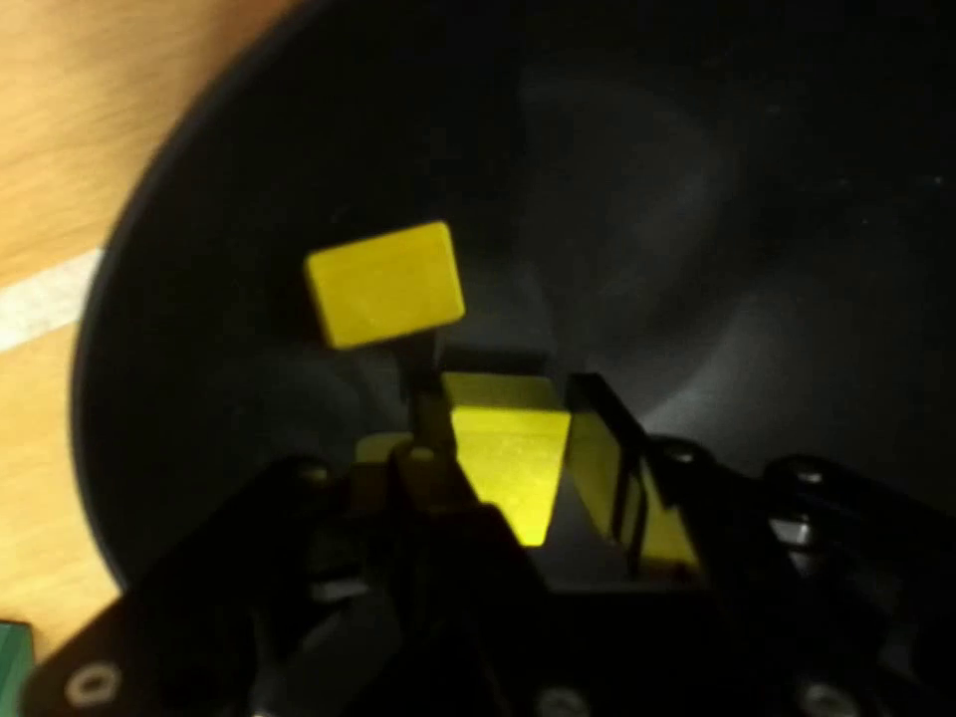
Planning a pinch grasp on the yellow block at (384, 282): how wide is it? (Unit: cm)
~2.7 cm
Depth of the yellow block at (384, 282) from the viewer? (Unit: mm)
~135 mm
